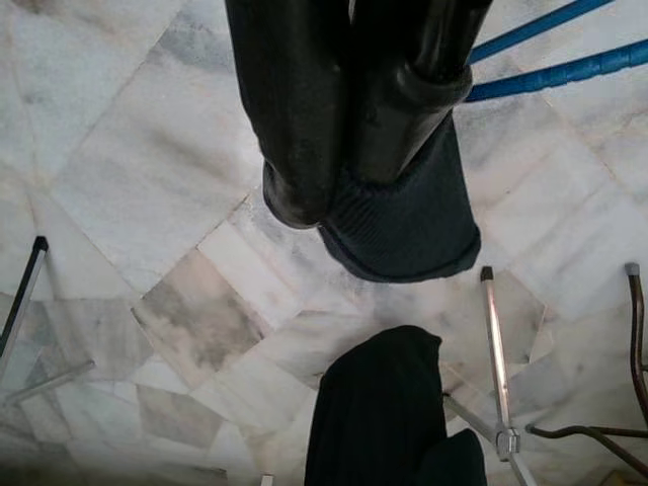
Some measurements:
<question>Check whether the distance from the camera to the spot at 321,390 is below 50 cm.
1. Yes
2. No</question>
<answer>2.</answer>
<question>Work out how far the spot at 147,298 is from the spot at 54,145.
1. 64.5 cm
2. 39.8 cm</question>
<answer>2.</answer>
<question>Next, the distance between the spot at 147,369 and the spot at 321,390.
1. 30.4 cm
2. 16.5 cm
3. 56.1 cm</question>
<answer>3.</answer>
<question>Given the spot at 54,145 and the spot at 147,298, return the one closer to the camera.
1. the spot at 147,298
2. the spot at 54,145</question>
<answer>2.</answer>
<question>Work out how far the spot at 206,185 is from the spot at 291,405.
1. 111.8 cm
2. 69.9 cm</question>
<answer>2.</answer>
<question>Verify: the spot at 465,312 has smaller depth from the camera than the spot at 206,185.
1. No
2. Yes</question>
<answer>1.</answer>
